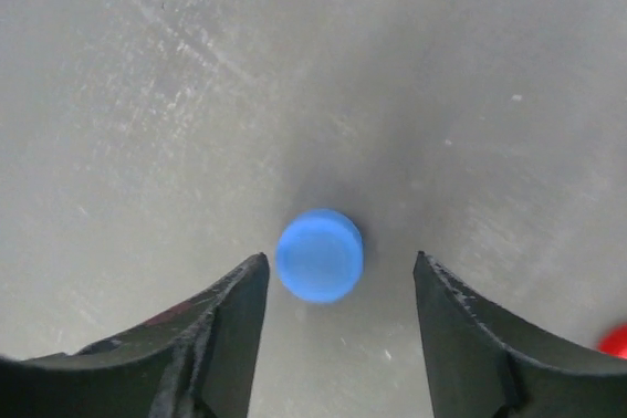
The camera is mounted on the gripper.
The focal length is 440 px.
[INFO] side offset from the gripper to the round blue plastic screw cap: left by 0.8 cm
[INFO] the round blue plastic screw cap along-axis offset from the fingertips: 0.9 cm
